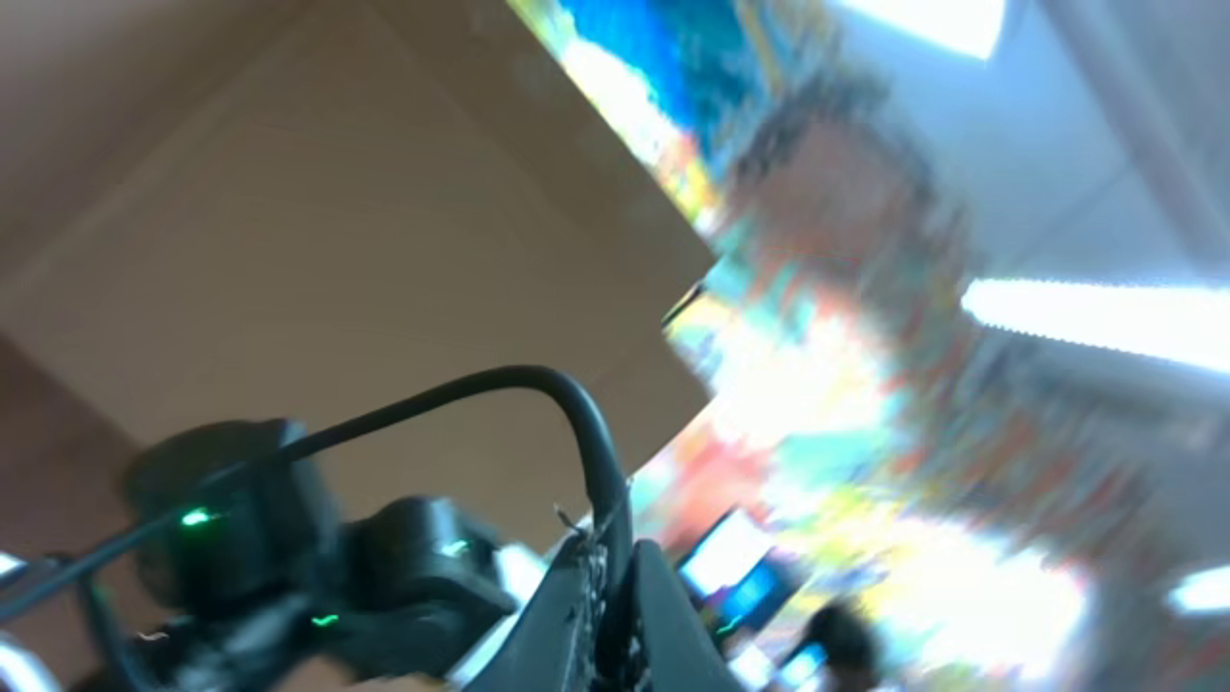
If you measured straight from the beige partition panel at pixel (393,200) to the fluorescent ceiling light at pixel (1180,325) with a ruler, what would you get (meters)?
2.780 m
